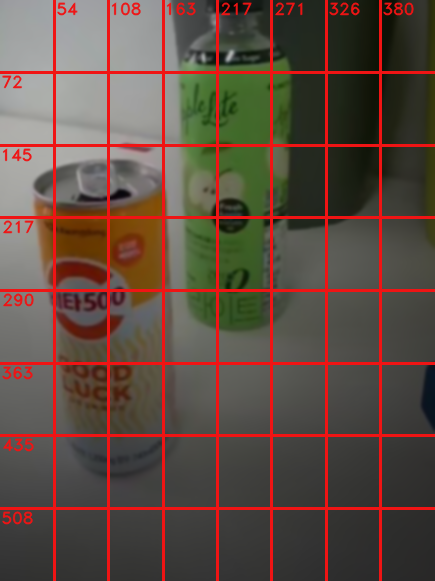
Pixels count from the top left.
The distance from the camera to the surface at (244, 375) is 34.8cm.
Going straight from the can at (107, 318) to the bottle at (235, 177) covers 12.8cm.
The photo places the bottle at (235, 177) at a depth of 33.1cm.
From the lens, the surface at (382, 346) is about 37.0cm away.
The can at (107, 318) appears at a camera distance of 24.0cm.
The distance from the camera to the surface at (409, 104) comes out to 57.7cm.
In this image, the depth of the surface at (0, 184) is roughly 62.1cm.
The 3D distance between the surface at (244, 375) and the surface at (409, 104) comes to 36.3cm.
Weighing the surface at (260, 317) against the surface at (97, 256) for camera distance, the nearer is the surface at (97, 256).
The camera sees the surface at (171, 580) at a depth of 24.3cm.
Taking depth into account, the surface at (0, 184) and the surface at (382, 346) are 43.2cm apart.
